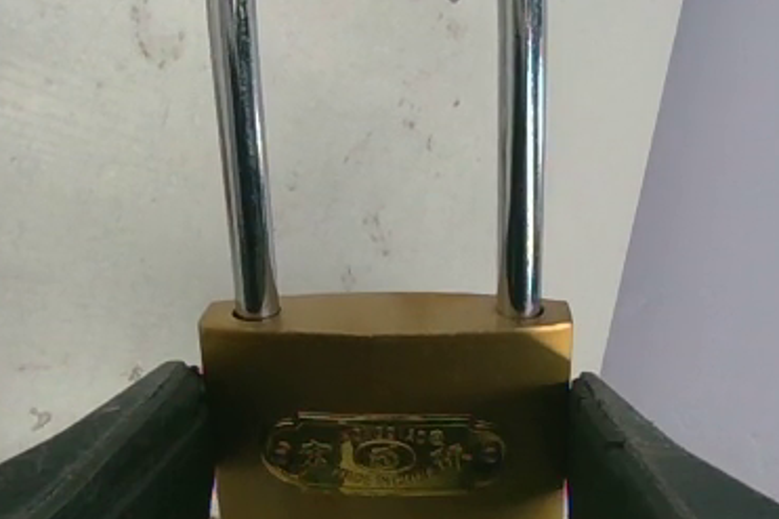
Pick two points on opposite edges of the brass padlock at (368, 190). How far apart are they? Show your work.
Actual span ≈ 4.5 cm
Endpoints: (225, 190), (540, 190)
Span in the image = 540 − 225 = 315 px
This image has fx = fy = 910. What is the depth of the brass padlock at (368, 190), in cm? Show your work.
Distance = focal length × actual span / span in the image = 910 × 4.5 / 315 = 13.0 cm
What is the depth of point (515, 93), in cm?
12.4
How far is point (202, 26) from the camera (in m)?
0.302
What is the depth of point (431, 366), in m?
0.134
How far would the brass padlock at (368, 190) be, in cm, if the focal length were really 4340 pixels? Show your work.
Distance = focal length × actual span / span in the image = 4340 × 4.5 / 315 = 62.0 cm
